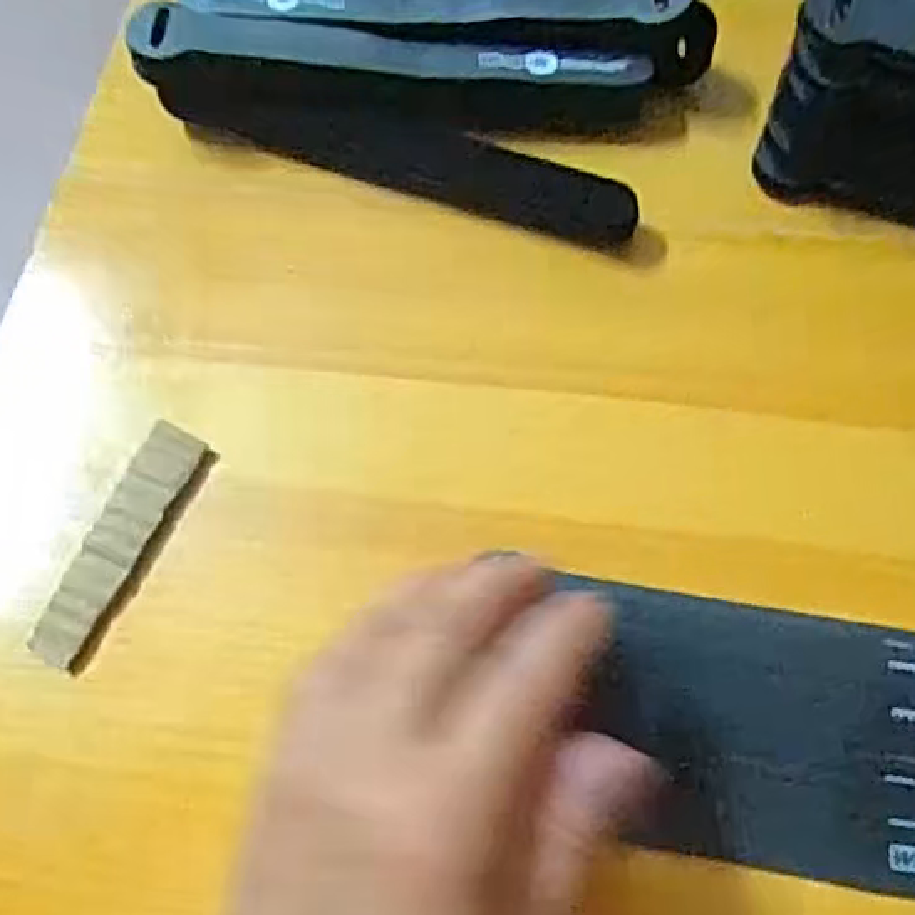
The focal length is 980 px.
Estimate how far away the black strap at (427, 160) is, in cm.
38.6
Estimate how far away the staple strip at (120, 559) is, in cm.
32.9
